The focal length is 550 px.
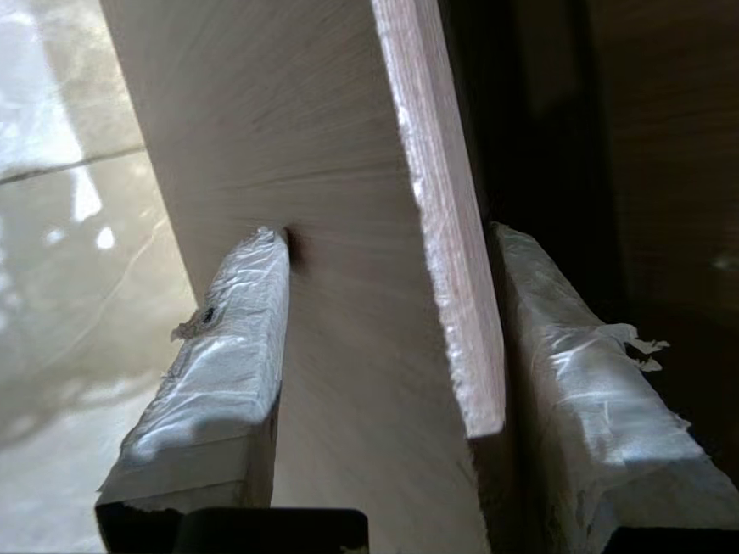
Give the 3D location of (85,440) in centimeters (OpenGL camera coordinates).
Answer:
(-22.7, -13.1, -42.3)

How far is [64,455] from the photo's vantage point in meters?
0.42

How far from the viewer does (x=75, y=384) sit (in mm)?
412

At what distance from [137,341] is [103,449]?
3.71 inches

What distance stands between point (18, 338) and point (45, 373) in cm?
3.3

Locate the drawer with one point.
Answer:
(343, 329)

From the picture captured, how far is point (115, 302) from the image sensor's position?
41.5 cm

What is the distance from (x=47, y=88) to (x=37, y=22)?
4.4cm

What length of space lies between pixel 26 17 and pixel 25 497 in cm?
35.6

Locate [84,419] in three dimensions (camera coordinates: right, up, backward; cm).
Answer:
(-22.5, -11.3, -42.0)

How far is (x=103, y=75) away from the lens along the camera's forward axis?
1.292 ft

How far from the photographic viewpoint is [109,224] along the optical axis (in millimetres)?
407

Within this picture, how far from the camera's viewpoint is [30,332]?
393mm

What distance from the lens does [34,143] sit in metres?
0.38

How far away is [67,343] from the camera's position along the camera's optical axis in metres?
0.40
